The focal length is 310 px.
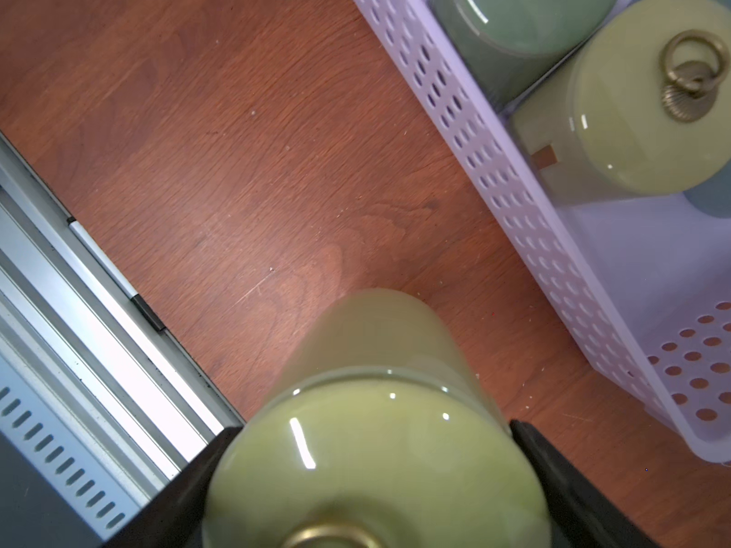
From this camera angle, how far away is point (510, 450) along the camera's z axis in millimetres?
65

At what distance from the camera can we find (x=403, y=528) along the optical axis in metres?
0.06

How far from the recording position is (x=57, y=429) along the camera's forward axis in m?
0.23

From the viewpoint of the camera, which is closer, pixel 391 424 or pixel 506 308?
pixel 391 424

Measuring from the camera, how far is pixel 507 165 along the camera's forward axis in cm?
15.0

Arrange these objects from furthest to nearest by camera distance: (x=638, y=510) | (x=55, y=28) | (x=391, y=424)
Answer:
(x=638, y=510)
(x=55, y=28)
(x=391, y=424)

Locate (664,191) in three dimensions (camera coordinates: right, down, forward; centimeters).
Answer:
(13.3, -3.4, 13.1)

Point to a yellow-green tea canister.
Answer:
(370,341)

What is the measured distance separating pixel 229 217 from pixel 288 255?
0.05 m

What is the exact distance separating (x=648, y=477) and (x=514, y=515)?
11.19 inches

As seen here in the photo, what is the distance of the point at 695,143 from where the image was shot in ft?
0.40

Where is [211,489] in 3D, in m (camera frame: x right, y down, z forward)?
(-0.034, 0.045, 0.071)

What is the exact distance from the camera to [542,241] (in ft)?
0.56

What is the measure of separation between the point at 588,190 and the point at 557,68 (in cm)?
6.0

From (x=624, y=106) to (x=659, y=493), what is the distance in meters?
0.29

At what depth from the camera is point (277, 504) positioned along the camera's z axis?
0.205ft

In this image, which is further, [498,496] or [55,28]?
[55,28]

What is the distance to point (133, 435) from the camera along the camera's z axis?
9.23 inches
